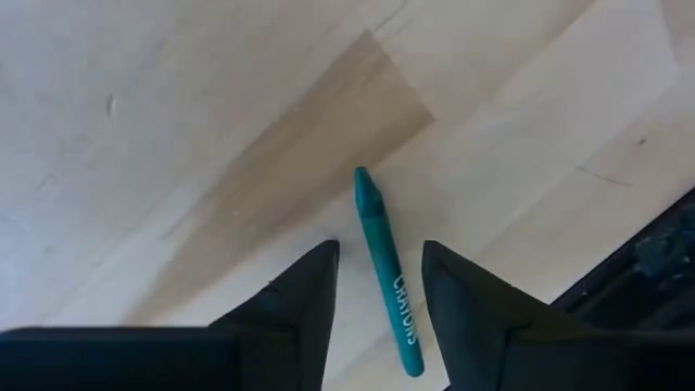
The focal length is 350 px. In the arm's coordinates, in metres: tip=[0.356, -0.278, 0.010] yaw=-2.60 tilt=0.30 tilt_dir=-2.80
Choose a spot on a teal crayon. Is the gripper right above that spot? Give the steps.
Teal crayon: pixel (386, 272)
Going straight down, the gripper lands at: (382, 259)
Error right in the image ≈ 0.000 m
Error up in the image ≈ -0.002 m
Image right, in the arm's axes = (cos(yaw), sin(yaw)) = (cos(-2.60), sin(-2.60)) = (-0.857, -0.516)
Image up, in the arm's axes = (-sin(yaw), cos(yaw)) = (0.516, -0.857)
Move = error right · image right + error up · image up = 0.000 · (-0.857, -0.516) + (-0.002) · (0.516, -0.857) = (-0.001, 0.002) m
New position = tip + move = (0.356, -0.278) + (-0.001, 0.002) = (0.355, -0.276) m
Length of the move = √((-0.001)² + 0.002²) = 0.002 m
Lined up (within 0.02 m)? 0.002 < 0.02, so yes
